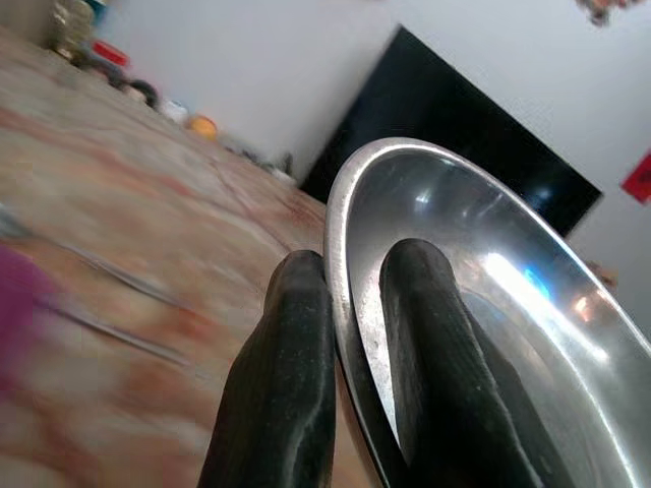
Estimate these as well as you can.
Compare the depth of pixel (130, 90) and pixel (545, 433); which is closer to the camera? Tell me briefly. Closer: pixel (545, 433)
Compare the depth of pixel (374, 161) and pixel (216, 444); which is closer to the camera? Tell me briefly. Closer: pixel (216, 444)
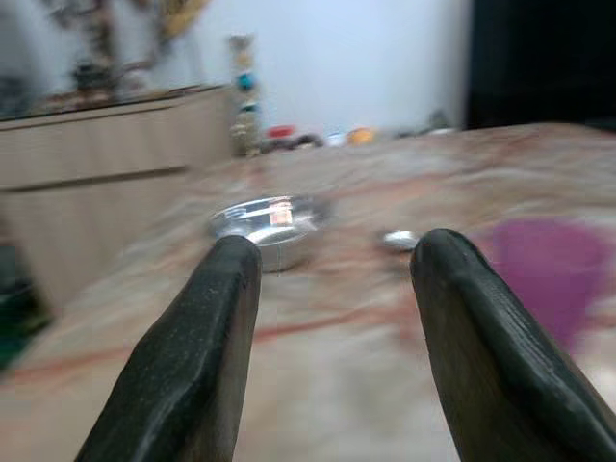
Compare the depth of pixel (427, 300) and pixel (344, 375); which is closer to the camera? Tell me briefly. Closer: pixel (427, 300)
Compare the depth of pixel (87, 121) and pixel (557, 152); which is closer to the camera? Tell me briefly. Closer: pixel (557, 152)
